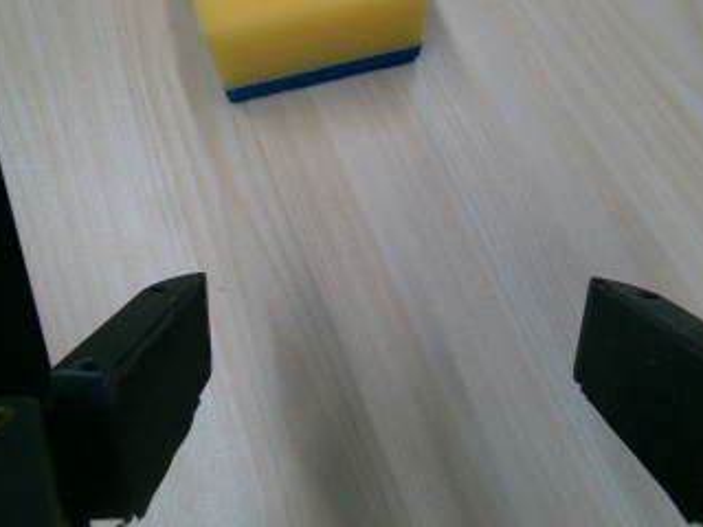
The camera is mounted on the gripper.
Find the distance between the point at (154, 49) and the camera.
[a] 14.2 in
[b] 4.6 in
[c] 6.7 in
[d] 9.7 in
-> c
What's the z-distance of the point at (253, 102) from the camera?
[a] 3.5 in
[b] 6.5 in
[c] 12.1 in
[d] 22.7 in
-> b
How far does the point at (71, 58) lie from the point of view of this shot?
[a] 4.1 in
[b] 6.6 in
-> b
